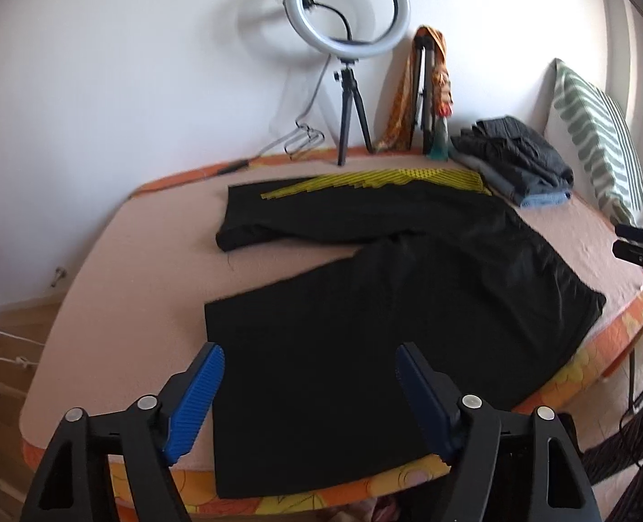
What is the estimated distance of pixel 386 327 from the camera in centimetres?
23.6

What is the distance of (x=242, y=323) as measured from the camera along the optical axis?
0.240 metres

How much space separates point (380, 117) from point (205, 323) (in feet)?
1.935

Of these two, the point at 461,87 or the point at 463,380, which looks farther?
the point at 461,87

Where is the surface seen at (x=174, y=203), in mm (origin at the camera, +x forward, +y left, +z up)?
(460, 273, 110)

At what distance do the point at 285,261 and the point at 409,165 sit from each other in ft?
1.232

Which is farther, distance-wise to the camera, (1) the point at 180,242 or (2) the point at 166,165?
(2) the point at 166,165

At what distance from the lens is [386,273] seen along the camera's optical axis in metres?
0.282

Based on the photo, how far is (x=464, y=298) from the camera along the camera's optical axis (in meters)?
0.259

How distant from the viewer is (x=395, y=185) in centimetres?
45.2

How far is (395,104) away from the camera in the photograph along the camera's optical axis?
1.854ft

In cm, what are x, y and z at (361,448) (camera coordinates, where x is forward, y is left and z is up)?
(15.7, -2.9, -12.7)

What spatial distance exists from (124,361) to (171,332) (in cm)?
6.3

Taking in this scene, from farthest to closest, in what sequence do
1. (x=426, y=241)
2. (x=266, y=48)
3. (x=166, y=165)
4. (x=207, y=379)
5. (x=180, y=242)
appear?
(x=166, y=165), (x=266, y=48), (x=180, y=242), (x=426, y=241), (x=207, y=379)

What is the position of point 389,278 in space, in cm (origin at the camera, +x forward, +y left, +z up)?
(27.7, -6.9, -1.7)

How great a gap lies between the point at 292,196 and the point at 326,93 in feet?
0.965

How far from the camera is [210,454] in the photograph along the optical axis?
0.155 metres

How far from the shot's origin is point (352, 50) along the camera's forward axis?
15.89 inches

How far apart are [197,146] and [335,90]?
33.1 cm

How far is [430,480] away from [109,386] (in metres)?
0.290

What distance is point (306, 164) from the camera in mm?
546

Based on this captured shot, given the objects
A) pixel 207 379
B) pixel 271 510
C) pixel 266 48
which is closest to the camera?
pixel 207 379

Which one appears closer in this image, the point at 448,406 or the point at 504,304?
the point at 448,406
